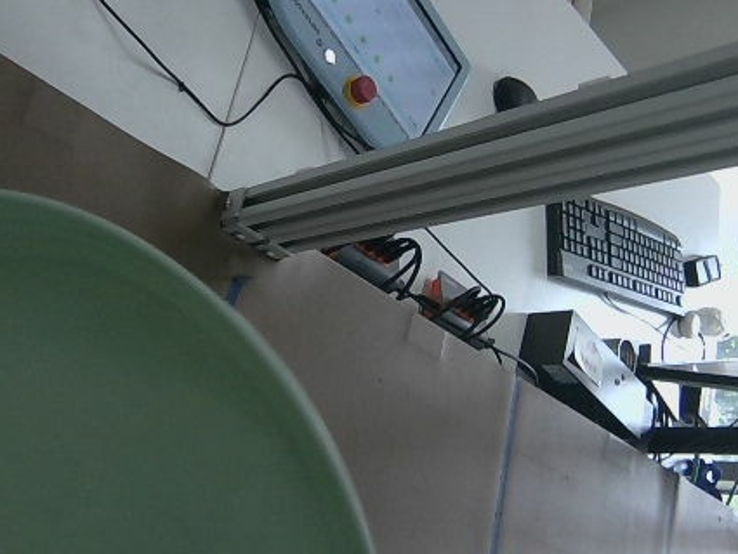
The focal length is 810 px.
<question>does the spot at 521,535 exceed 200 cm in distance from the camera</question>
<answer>no</answer>
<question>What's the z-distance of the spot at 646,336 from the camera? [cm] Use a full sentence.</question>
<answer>Along the camera's viewing axis, the spot at 646,336 is 141.5 cm out.</answer>
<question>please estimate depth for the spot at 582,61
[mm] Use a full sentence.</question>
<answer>The camera is separated from the spot at 582,61 by 1360 mm.</answer>
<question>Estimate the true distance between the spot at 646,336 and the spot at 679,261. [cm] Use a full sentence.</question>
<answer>Measured point to point, the spot at 646,336 and the spot at 679,261 are 18.4 cm apart.</answer>
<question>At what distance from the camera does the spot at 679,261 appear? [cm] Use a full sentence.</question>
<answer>The spot at 679,261 is at a depth of 150.6 cm.</answer>
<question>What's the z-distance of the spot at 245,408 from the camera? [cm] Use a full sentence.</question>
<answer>Looking through the camera, the spot at 245,408 is about 19.8 cm away.</answer>
